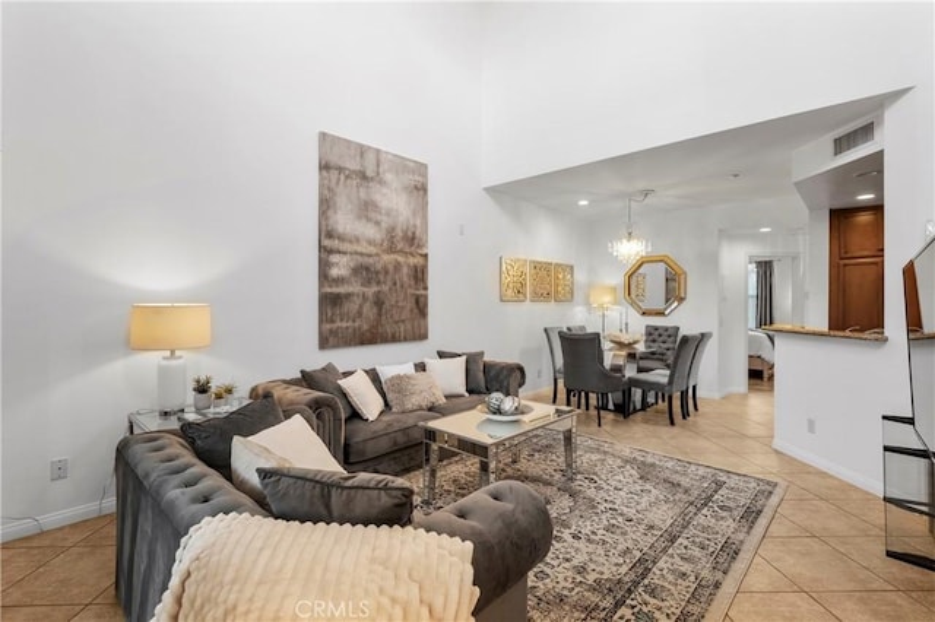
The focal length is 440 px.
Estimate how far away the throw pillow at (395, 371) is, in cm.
395.9
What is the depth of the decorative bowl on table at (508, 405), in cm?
306.1
